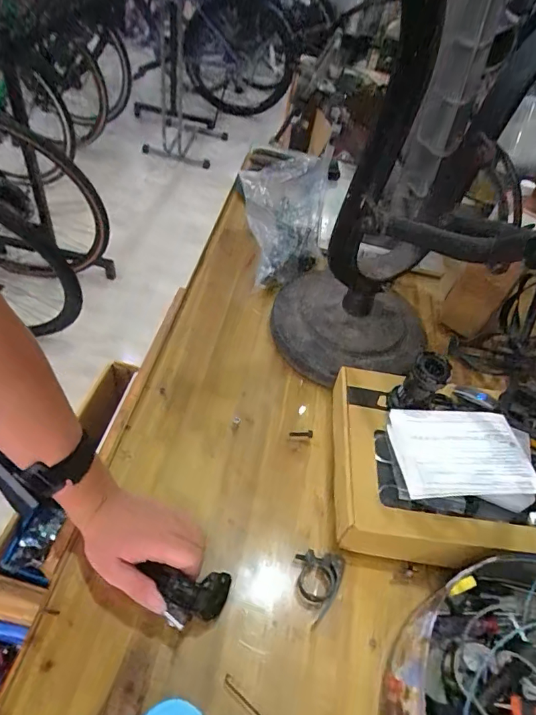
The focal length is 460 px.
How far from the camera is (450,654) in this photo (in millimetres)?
451

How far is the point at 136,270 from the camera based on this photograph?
2.03 metres

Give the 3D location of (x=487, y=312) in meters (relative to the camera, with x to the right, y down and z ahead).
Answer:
(0.375, -0.078, 0.787)

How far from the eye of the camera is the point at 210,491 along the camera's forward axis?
1.818 ft

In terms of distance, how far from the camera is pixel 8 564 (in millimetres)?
666

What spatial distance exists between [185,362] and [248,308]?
0.14m

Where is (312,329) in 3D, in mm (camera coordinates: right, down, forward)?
(67, -43, 700)

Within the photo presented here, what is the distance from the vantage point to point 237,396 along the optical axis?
0.66 m

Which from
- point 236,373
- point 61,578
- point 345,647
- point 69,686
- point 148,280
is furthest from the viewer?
point 148,280

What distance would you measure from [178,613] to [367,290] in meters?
0.48

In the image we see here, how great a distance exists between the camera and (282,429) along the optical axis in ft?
2.02

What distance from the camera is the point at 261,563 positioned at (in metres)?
0.50

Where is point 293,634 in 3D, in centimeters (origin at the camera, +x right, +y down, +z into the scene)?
(2.6, 27.8, 46.2)

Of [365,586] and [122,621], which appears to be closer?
[122,621]

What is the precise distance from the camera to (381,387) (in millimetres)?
608

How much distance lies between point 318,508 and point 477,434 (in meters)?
0.21

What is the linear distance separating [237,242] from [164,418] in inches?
14.85

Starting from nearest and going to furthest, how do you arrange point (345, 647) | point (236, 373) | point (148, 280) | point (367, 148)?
point (345, 647) < point (236, 373) < point (367, 148) < point (148, 280)

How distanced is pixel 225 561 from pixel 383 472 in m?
0.21

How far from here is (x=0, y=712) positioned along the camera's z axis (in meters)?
0.39

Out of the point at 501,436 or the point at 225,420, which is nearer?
the point at 501,436

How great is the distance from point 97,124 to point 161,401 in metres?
2.39

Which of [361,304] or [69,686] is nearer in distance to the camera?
[69,686]
